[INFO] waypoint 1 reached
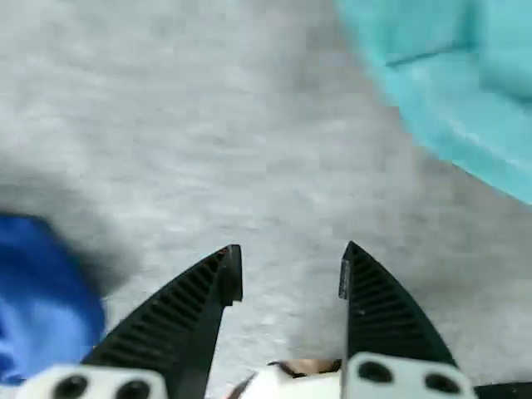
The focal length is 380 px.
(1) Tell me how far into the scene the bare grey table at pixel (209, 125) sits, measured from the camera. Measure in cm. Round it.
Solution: 17 centimetres.
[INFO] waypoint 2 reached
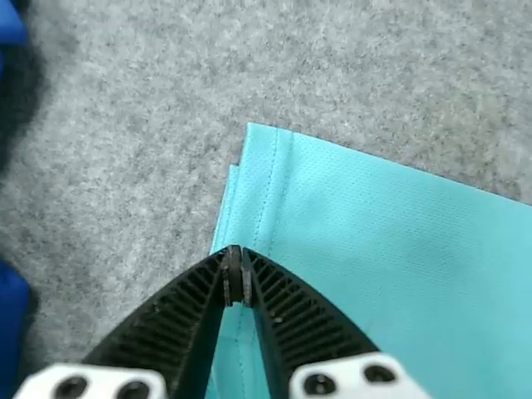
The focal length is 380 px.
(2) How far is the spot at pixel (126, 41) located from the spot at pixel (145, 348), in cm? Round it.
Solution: 12 centimetres.
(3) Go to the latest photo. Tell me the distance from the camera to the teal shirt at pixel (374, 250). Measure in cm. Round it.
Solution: 14 centimetres.
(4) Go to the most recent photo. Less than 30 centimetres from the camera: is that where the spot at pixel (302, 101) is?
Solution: Yes.
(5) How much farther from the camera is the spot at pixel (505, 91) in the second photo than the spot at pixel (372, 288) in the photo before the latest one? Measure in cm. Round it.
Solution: 6 centimetres.
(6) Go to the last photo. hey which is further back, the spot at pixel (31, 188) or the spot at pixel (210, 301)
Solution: The spot at pixel (31, 188).
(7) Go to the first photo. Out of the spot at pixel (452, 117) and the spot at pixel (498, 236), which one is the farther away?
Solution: The spot at pixel (498, 236).
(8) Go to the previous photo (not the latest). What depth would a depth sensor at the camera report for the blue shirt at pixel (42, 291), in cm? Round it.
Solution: 19 centimetres.
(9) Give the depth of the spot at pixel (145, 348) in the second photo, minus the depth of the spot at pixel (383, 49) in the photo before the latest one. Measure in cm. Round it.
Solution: -7 centimetres.
